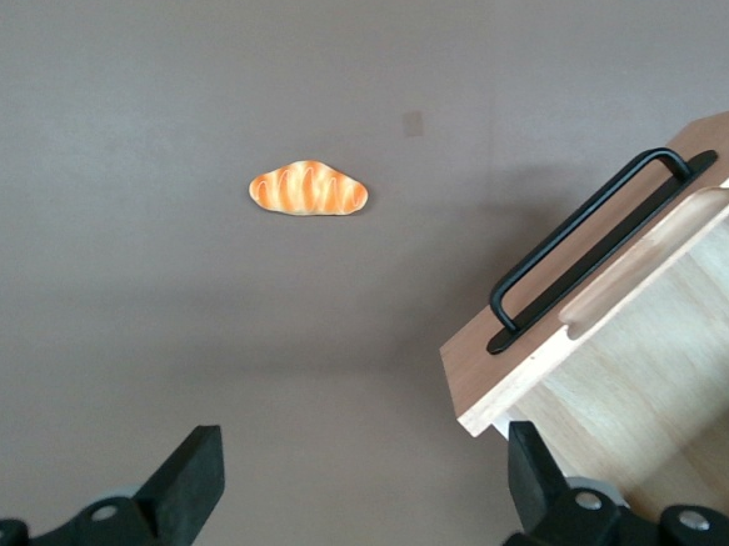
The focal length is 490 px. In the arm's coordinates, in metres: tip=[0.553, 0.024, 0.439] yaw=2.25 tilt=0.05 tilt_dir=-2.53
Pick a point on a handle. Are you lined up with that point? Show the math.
Handle: pixel (685, 171)
Going straight down, the gripper lands at: (385, 254)
Offset right in the picture ≈ 0.208 m
Offset up in the picture ≈ 0.085 m
Picture right, in the arm's axes = (cos(yaw), sin(yaw)) = (cos(2.25), sin(2.25)) = (-0.628, 0.778)
Picture up, in the arm's axes = (-sin(yaw), cos(yaw)) = (-0.778, -0.628)
Move = offset right × picture right + offset up × picture up = 0.208 × (-0.628, 0.778) + 0.085 × (-0.778, -0.628) = (-0.197, 0.108) m
New position = tip + move = (0.553, 0.024) + (-0.197, 0.108) = (0.356, 0.132) m
Length of the move = √((-0.197)² + 0.108²) = 0.225 m
Lined up (within 0.02 m)? 0.225 ≥ 0.02, so no
